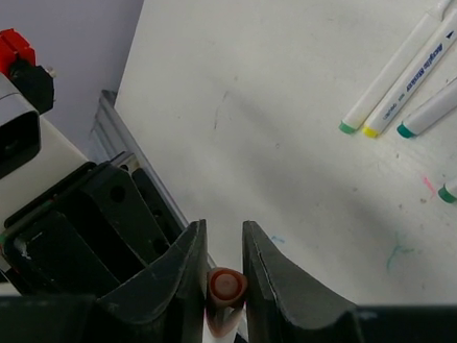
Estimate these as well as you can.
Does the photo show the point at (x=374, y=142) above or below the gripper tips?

above

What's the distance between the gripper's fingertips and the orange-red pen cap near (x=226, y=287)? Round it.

4 centimetres

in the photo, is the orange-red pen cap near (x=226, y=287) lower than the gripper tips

yes

